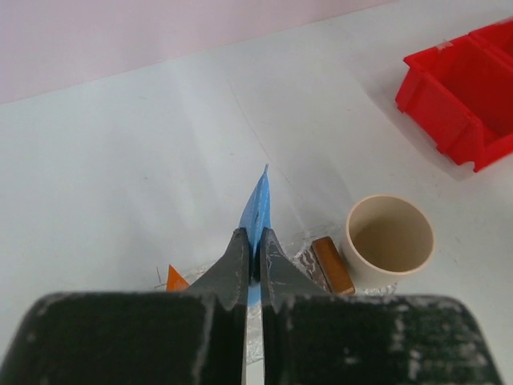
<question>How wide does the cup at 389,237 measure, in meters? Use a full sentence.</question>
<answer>The physical width of the cup at 389,237 comes out to 0.083 m.</answer>
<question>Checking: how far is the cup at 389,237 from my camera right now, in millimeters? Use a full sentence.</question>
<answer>The distance from the camera to the cup at 389,237 is 334 mm.</answer>
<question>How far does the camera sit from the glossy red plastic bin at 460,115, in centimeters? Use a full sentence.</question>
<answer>The glossy red plastic bin at 460,115 has a depth from the camera of 39.6 cm.</answer>
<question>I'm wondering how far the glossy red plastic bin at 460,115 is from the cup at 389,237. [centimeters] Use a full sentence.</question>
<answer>Measured in 3D, the distance from the cup at 389,237 to the glossy red plastic bin at 460,115 is 19.8 cm.</answer>
